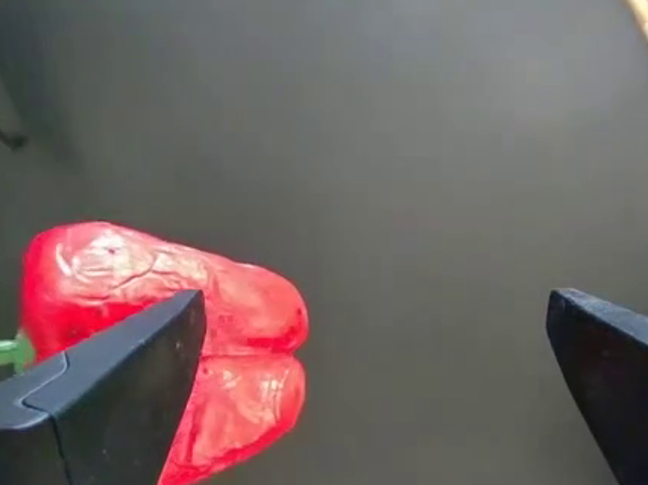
How far away does the point at (155,312) sit from the point where this was shot (millimetres)? Number only.
92
How far away does the point at (544,399) sit from the point where this was shot (millimetres)? Number only.
220
How far away does the point at (375,202) sit from the point where this was shot (millimetres)? Number only.
203
How far away does the point at (588,168) sit from the point where this was shot (millimetres)? Number only.
250
How far away does the point at (185,158) sit from the point where this was shot (millimetres)? Number only.
177
How far away does the point at (289,29) sit from the point where this was shot (millimetres)? Number only.
198
What is the distance between the point at (155,312) and the point at (50,125), measured point to point (millimetres)? Number only.
106
